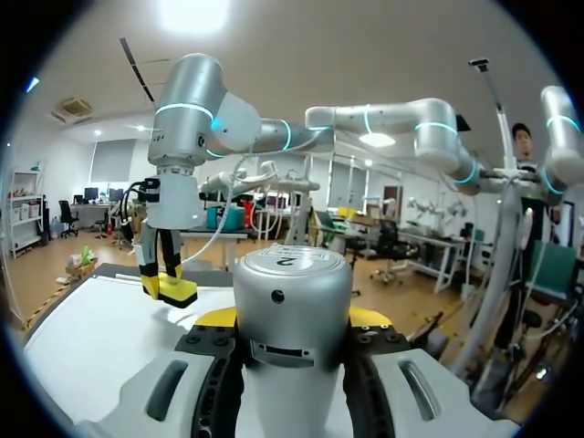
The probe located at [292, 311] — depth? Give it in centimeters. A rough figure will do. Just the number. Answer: 6
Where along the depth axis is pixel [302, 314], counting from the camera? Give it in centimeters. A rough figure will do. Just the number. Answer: 6
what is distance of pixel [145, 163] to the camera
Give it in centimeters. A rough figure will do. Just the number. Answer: 351
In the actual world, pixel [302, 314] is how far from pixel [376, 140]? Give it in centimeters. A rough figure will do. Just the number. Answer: 447
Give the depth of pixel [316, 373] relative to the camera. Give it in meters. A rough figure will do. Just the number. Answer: 0.07
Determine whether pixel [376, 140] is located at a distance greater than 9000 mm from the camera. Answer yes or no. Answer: No.
